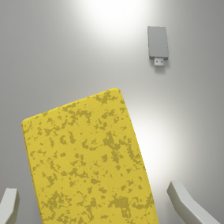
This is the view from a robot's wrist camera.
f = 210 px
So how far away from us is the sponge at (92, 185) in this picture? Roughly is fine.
101 mm

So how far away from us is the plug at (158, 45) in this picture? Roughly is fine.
158 mm

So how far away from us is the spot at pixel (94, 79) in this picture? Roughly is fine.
161 mm

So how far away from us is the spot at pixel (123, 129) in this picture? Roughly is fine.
108 mm

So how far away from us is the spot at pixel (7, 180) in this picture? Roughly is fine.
145 mm

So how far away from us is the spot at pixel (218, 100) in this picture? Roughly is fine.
147 mm

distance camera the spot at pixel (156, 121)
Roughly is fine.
147 mm

